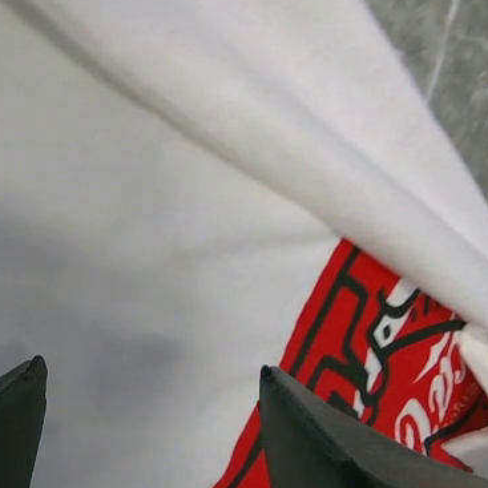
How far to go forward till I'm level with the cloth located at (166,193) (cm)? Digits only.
7.3

